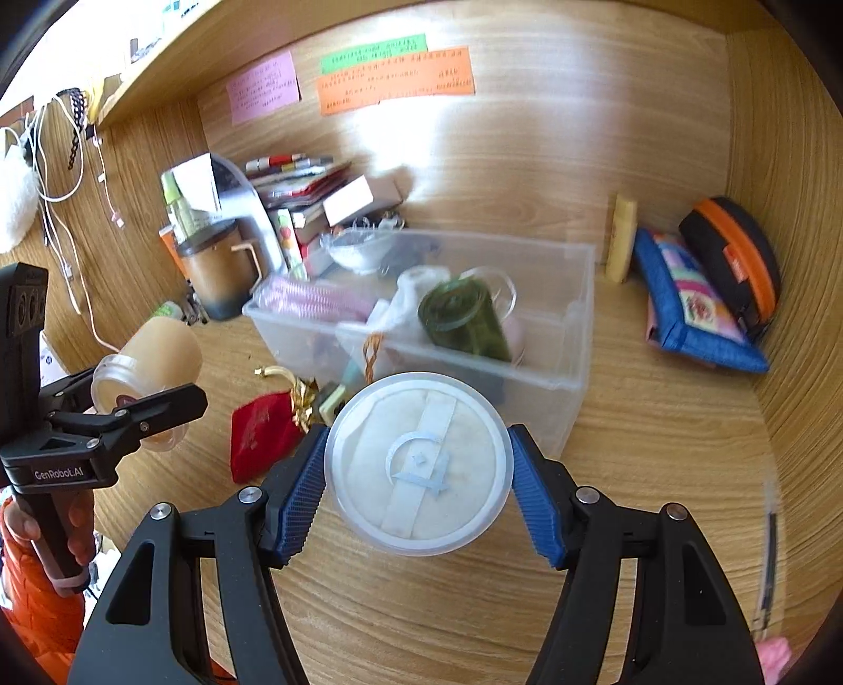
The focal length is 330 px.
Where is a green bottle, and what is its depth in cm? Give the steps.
Location: (464, 316)
Endpoints: (429, 338), (497, 315)
Span in pixels = √((497 − 429)² + (338 − 315)²) = 72 px
Real span ≈ 3.8 cm
Distance = focal length × real span ÷ span in pixels = 330 × 3.8 ÷ 72 = 17.4 cm
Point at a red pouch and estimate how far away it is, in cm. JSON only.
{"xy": [261, 438], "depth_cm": 21.3}
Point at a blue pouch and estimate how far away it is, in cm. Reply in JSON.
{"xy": [690, 311], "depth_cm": 19.0}
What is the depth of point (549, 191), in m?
0.333
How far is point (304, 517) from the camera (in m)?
0.081
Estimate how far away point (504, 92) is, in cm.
27.0
